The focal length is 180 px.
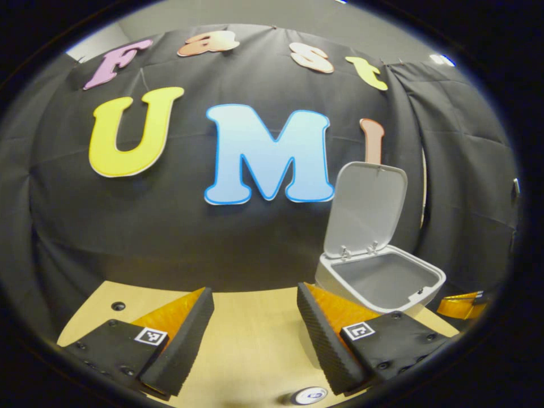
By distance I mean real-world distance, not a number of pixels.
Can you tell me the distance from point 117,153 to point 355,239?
66.3 cm

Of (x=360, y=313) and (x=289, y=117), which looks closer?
(x=360, y=313)

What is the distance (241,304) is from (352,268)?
39.8 centimetres

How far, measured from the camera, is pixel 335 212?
31.7 cm

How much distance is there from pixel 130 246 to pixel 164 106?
502mm

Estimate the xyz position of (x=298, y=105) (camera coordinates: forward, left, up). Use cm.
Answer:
(52.5, -10.0, 37.8)

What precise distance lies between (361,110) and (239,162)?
584 millimetres

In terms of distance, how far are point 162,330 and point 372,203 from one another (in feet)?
1.32

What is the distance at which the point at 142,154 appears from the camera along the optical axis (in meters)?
0.39

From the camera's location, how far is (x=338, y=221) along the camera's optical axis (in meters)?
0.32

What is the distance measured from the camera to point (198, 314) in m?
0.09

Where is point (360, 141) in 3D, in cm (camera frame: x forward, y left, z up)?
(61.1, -34.9, 27.3)

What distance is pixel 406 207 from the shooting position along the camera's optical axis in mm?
681

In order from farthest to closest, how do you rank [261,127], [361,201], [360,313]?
[261,127]
[361,201]
[360,313]

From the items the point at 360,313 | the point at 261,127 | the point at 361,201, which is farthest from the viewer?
the point at 261,127

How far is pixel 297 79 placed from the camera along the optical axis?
1.675ft

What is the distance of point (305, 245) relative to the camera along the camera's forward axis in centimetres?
58.6

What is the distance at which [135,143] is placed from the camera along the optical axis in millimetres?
383

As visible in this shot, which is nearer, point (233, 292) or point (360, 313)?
point (360, 313)

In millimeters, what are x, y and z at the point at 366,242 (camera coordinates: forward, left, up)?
(360, -214, -94)

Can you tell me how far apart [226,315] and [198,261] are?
0.22 meters

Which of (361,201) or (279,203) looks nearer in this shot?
(361,201)

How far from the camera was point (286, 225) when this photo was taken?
0.55 m
